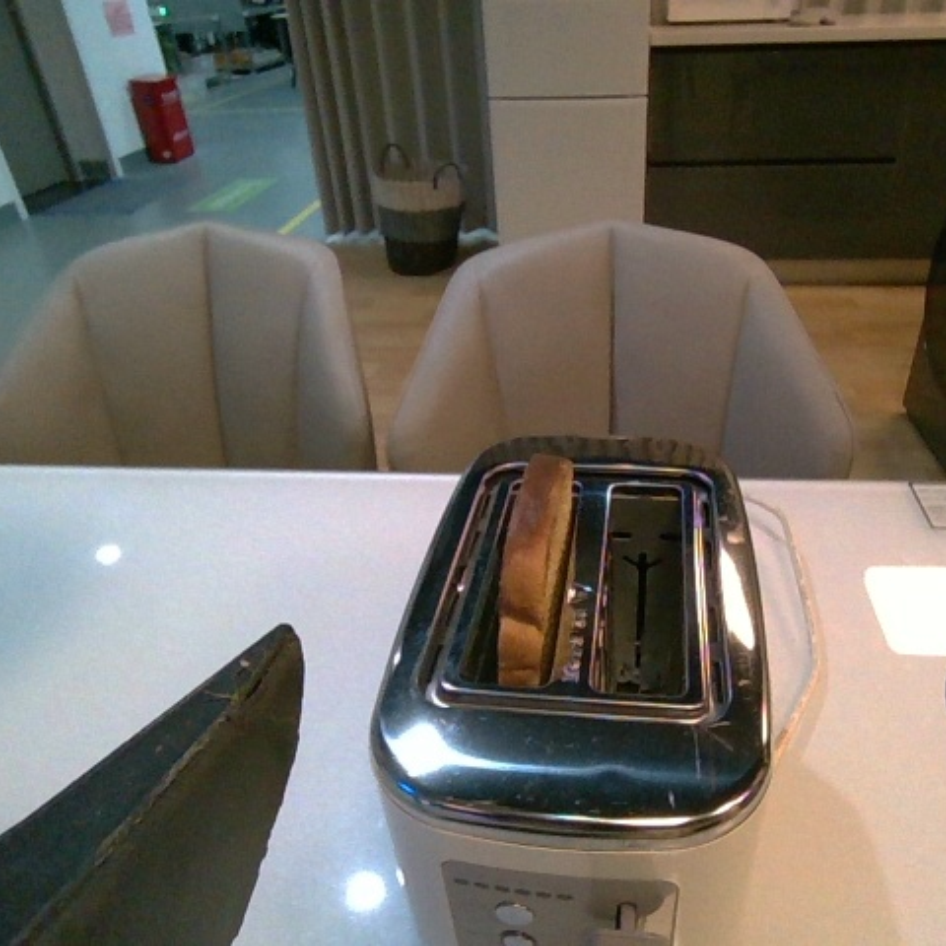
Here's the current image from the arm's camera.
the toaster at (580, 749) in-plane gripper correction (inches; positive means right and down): +0.0, +5.7
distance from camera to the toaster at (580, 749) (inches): 10.6
